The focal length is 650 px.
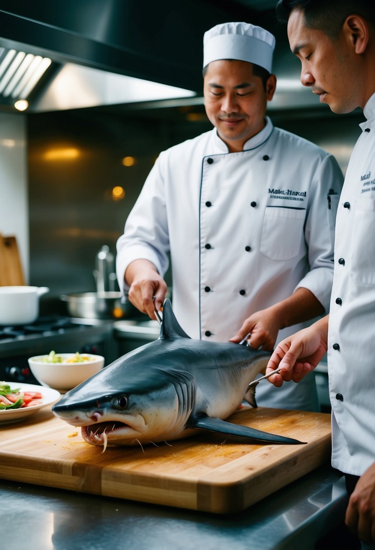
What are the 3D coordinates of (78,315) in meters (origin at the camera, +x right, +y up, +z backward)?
(-0.56, -0.21, -3.36)

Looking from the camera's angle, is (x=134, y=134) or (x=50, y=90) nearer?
(x=50, y=90)

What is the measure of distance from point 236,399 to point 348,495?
0.41m

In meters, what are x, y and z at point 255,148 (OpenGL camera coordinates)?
(0.23, 0.43, -2.22)

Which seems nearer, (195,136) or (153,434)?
(153,434)

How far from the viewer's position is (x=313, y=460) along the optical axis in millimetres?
1360

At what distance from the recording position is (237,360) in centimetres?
164

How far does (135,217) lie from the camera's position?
2.30m

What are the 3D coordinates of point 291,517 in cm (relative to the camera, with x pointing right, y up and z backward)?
(18, -41, -110)

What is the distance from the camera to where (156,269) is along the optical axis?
2084 millimetres

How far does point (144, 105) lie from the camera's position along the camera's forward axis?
331 cm

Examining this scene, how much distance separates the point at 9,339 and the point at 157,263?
858 millimetres

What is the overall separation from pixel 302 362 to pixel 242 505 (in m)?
0.50

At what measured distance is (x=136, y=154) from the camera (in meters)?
4.04

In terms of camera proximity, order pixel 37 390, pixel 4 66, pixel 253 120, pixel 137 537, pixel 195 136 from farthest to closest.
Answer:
1. pixel 195 136
2. pixel 4 66
3. pixel 253 120
4. pixel 37 390
5. pixel 137 537

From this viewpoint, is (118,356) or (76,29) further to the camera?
(118,356)

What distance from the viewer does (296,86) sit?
2.96 metres

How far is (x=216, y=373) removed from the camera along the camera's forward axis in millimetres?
1541

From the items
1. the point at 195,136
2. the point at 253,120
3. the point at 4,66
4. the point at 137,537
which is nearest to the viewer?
the point at 137,537

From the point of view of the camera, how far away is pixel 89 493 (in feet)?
4.00

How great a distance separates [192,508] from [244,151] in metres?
1.39

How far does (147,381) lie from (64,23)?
116 centimetres

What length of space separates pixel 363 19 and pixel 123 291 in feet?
3.86
